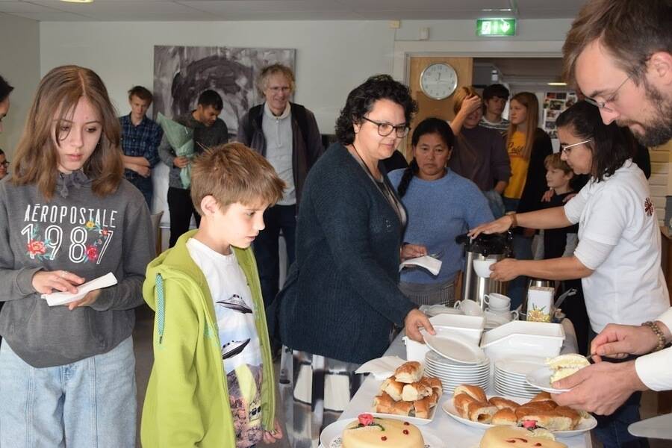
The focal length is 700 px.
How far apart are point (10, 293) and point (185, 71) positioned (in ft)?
17.3

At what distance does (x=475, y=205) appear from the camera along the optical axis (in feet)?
10.0

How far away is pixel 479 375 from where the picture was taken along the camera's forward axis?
74.5 inches

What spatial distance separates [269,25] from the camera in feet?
21.6

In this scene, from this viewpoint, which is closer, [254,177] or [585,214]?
[254,177]

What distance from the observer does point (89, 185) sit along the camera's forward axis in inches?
75.9

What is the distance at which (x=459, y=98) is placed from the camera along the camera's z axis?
4.40m

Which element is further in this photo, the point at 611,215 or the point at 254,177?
the point at 611,215

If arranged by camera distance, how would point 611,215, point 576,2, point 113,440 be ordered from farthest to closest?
point 576,2 > point 611,215 > point 113,440

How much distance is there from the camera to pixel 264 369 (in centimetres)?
194

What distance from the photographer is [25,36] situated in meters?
7.04

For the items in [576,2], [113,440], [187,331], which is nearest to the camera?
[187,331]

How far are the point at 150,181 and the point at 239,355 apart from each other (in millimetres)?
5252

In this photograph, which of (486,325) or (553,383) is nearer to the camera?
(553,383)

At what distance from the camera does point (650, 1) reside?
1.43 metres

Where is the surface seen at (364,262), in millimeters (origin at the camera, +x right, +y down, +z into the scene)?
(86, 115, 2100)

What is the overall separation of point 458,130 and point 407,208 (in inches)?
49.2

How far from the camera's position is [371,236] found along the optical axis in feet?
7.25

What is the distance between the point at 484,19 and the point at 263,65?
2.05m

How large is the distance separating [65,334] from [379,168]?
3.97 ft

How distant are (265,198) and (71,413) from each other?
2.54ft

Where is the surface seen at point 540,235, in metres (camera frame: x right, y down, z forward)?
(1.66, 0.09, 5.70)

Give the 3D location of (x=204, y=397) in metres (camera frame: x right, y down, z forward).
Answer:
(-0.31, 0.42, 1.69)
